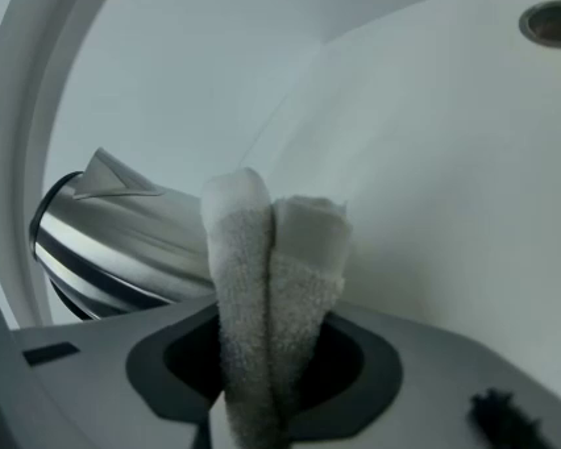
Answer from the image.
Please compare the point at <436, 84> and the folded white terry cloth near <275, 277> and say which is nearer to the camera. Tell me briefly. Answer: The nearer one is the folded white terry cloth near <275, 277>.
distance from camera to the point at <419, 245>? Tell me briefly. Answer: It's 109 millimetres away.
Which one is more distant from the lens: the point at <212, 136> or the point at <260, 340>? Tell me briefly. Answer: I think the point at <212, 136>.
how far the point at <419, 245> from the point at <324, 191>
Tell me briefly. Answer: My estimate is 108 millimetres.
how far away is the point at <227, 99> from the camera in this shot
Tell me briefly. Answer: The camera is 414 millimetres from the point at <227, 99>.
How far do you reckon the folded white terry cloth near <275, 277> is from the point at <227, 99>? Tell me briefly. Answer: Straight line: 483 millimetres.
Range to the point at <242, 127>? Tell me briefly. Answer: Somewhere near 465 millimetres.
